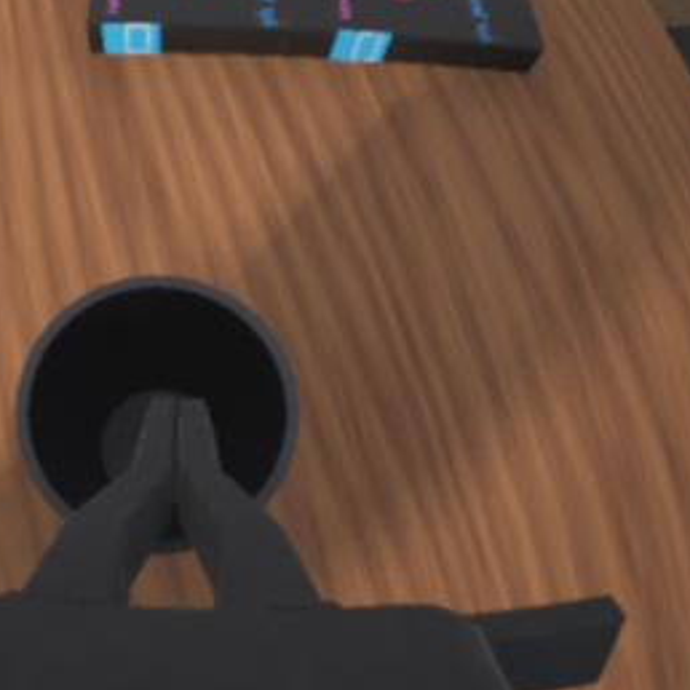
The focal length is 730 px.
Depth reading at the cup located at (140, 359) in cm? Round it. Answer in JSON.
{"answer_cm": 22}

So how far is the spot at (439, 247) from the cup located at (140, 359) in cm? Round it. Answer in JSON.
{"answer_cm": 13}

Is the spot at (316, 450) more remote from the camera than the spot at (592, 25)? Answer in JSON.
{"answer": false}

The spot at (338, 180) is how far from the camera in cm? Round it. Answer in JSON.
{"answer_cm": 29}

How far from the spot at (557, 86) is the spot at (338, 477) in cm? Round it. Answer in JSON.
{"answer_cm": 21}

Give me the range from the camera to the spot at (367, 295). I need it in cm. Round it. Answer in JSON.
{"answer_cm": 28}

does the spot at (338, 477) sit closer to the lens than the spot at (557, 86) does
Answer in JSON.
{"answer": true}

